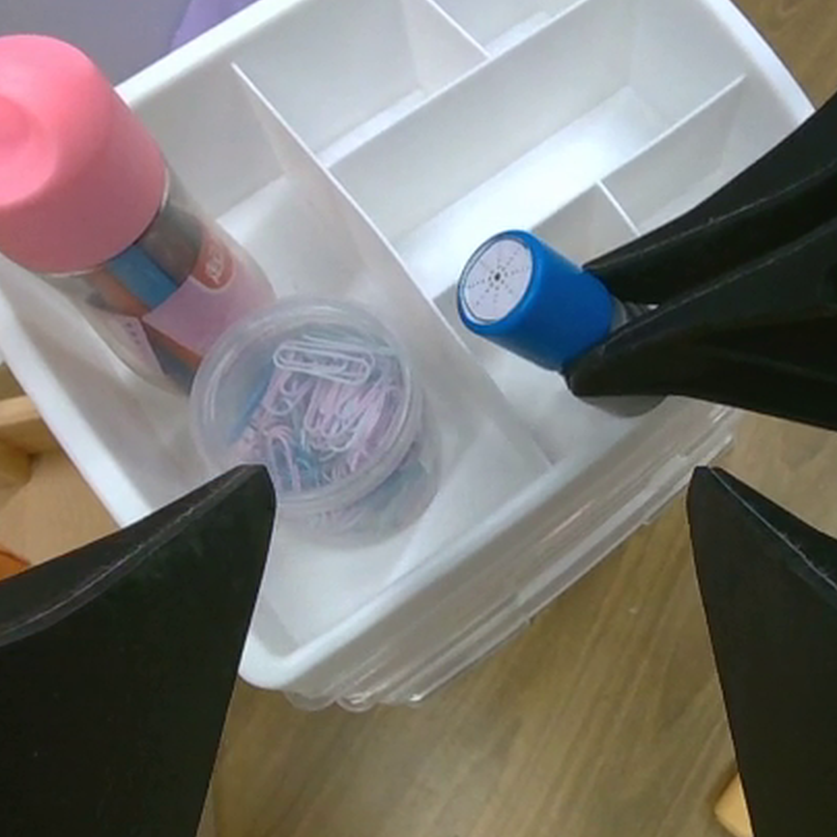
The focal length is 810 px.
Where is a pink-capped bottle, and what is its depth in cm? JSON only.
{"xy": [13, 131], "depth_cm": 15.5}
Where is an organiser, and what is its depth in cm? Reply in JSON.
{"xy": [514, 63], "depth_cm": 26.0}
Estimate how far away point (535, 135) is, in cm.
29.4
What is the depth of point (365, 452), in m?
0.214
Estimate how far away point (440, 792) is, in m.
0.406
